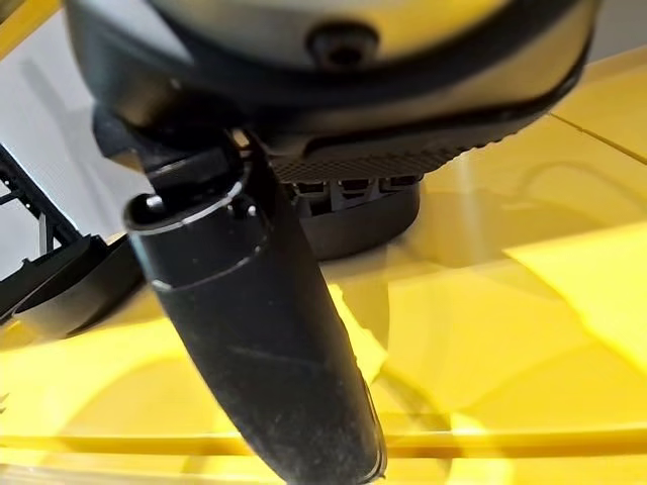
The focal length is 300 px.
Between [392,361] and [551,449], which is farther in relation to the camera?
[392,361]

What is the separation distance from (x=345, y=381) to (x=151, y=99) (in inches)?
2.98

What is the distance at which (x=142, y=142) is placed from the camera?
64 mm

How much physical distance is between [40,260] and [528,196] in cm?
74.5

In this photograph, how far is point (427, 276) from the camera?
0.591 ft

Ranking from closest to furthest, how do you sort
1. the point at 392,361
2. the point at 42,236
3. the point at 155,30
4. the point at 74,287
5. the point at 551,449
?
the point at 155,30
the point at 551,449
the point at 392,361
the point at 74,287
the point at 42,236

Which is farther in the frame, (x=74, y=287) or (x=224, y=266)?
(x=74, y=287)

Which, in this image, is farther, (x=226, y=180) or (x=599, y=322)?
(x=599, y=322)

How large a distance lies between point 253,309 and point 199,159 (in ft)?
0.110

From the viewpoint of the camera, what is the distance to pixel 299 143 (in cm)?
6.2

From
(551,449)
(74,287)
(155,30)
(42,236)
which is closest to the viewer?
(155,30)

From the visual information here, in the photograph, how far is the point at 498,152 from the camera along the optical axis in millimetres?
283

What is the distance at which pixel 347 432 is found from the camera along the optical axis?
0.276 feet

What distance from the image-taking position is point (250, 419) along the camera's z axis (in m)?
0.079

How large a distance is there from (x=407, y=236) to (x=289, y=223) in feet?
0.557

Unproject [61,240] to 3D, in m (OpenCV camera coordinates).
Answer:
(-0.575, -0.025, 0.666)

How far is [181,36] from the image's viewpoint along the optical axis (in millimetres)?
46

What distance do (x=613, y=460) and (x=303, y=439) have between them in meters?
0.102

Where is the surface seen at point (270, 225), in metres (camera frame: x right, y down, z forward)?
(-0.011, -0.006, 0.064)

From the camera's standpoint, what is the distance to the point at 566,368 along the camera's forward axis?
0.379 ft

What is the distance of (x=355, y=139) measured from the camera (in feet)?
0.201

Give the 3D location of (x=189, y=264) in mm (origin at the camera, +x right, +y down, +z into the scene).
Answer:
(-28, 2, 63)

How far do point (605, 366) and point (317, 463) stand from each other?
108 mm
